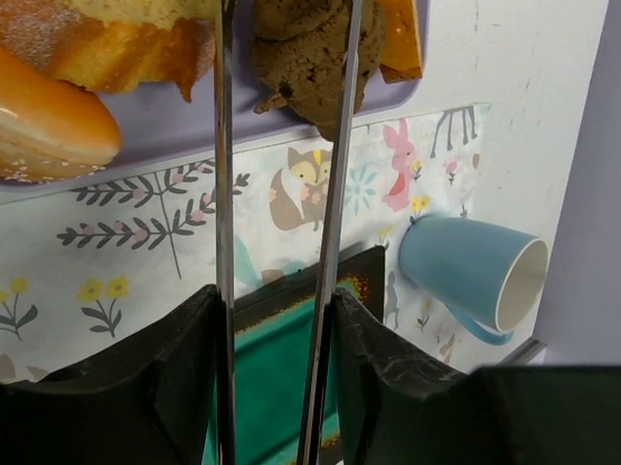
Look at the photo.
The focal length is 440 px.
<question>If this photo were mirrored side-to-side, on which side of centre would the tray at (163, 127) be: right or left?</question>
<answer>right</answer>
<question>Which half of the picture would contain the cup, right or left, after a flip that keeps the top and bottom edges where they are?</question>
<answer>left</answer>
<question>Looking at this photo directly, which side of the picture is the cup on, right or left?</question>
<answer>right</answer>
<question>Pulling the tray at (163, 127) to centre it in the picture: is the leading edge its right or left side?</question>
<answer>right</answer>
